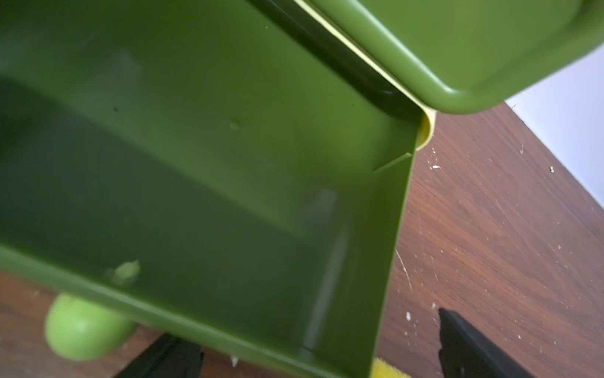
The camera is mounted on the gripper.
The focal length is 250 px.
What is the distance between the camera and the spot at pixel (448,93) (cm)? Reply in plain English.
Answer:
10.3 centimetres from the camera.
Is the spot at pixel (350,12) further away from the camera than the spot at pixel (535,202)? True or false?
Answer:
false
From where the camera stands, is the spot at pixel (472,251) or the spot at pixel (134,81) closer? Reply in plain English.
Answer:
Going with the spot at pixel (134,81).
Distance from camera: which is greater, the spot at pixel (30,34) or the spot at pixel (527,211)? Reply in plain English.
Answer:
I think the spot at pixel (527,211).
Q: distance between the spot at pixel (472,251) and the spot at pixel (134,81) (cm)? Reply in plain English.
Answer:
Estimated: 31.1 centimetres.
